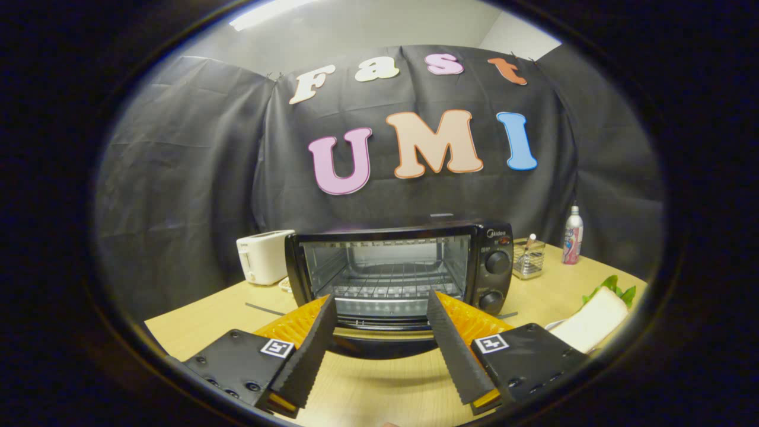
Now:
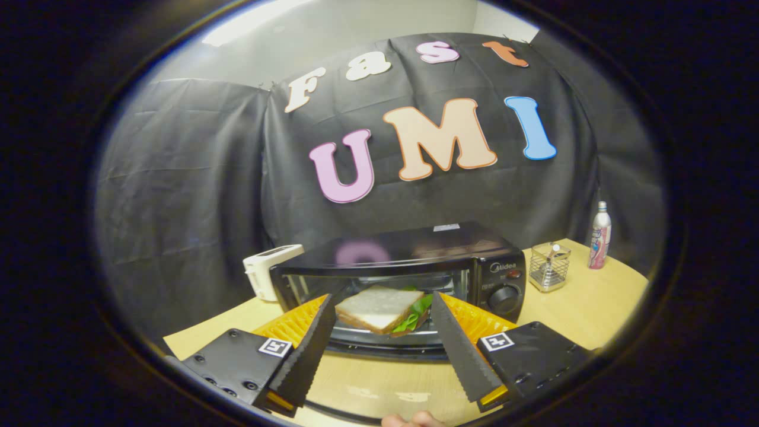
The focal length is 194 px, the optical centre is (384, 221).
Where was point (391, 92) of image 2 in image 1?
[396, 97]
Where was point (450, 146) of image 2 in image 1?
[443, 151]
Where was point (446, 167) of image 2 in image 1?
[437, 169]
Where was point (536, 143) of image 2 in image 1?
[519, 155]
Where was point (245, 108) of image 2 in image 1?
[251, 94]
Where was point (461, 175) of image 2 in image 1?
[449, 177]
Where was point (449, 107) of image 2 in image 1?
[446, 116]
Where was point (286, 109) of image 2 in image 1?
[290, 100]
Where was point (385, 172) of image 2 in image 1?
[381, 169]
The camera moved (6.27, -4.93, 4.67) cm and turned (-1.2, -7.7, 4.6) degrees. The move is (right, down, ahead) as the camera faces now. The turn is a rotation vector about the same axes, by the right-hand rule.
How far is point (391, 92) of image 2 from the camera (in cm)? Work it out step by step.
In image 1: (396, 97)
Lens distortion: too large to triangulate
Depth ~ 61.4 cm
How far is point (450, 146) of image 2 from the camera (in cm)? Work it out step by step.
In image 1: (443, 151)
Lens distortion: too large to triangulate
Depth ~ 58.7 cm
